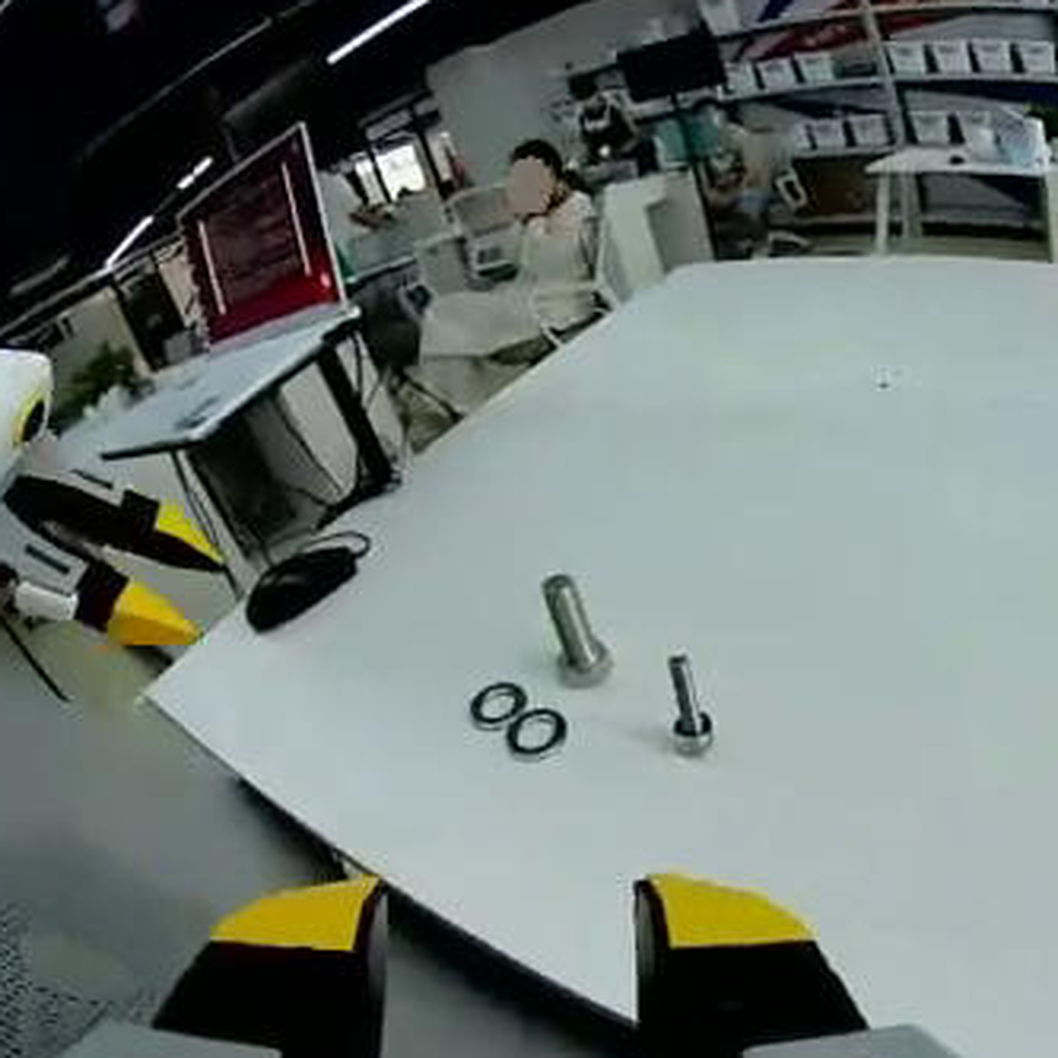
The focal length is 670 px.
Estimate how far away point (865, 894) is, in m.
0.23
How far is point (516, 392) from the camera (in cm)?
85.1
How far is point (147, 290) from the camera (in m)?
4.50
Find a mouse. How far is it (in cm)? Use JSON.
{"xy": [306, 576], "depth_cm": 58.0}
